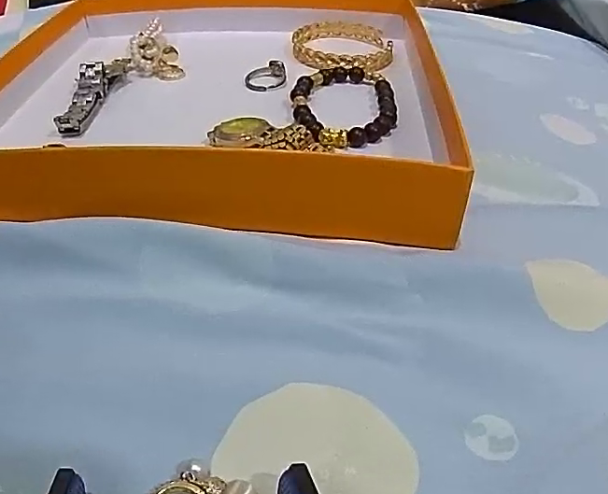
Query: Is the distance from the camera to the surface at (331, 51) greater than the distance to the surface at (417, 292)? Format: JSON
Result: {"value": true}
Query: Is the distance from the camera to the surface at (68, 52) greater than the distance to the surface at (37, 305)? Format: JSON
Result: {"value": true}
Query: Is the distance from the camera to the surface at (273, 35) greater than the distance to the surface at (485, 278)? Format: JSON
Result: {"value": true}
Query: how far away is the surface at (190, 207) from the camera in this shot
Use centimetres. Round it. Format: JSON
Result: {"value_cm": 19}
